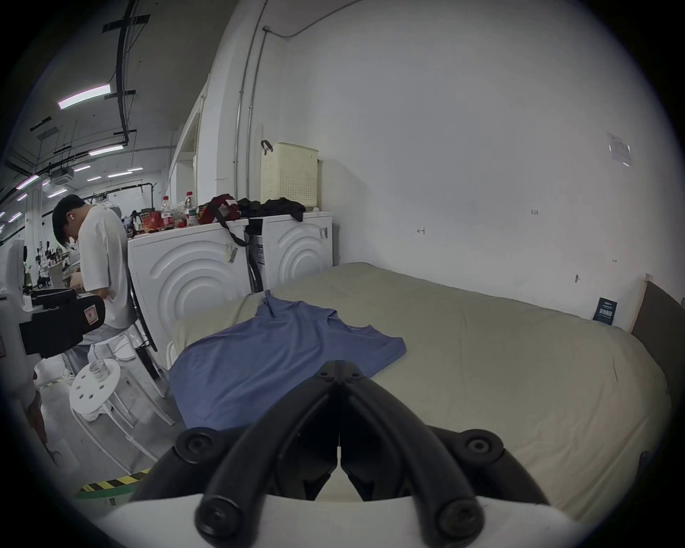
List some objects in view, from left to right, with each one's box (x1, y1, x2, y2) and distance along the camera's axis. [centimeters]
1. white washing machine: [128, 219, 250, 352], 65.4 cm
2. blue shirt: [169, 291, 406, 430], 40.1 cm
3. plastic bottle: [184, 191, 199, 227], 77.1 cm
4. dark red bag: [198, 194, 241, 225], 80.6 cm
5. black cloth: [238, 197, 306, 222], 109.5 cm
6. white washing machine: [249, 212, 333, 290], 110.4 cm
7. beige plastic laundry basket: [260, 142, 318, 207], 123.0 cm

